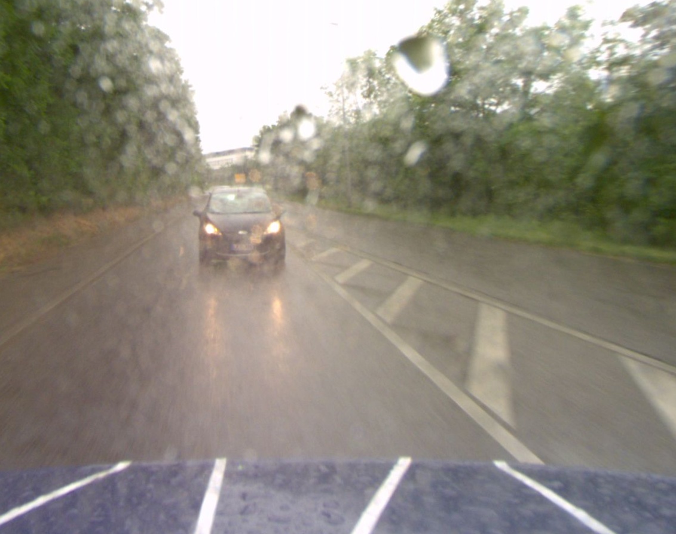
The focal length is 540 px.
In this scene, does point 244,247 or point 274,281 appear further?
point 244,247

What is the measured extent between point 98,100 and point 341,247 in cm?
1662

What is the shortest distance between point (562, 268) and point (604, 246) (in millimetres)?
3557

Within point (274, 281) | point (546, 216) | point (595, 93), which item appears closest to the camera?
point (274, 281)

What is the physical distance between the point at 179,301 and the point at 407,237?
9.48 metres

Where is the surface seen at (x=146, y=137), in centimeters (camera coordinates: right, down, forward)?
(-1420, -941, 3725)

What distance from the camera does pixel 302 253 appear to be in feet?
41.2

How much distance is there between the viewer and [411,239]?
15500 mm

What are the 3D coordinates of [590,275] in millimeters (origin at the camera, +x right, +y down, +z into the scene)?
(4010, 53, 10307)

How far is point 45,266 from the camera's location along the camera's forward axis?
10.9m

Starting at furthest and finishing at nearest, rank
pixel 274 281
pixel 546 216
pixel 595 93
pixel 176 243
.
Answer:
pixel 595 93
pixel 546 216
pixel 176 243
pixel 274 281

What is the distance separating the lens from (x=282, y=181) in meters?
68.7

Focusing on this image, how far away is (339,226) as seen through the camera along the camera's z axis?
20.2m

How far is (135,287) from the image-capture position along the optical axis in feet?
28.7

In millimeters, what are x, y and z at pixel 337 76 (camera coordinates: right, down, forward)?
(-234, -11140, 31472)

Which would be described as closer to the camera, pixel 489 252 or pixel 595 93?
pixel 489 252

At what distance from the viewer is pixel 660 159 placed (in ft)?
43.1

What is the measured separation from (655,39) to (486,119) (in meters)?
5.48

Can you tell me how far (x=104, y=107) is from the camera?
23075 mm

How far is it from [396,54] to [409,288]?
25.7m

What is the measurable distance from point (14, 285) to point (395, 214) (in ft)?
61.0

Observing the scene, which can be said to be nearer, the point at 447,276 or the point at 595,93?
the point at 447,276

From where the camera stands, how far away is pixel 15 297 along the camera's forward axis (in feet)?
24.6
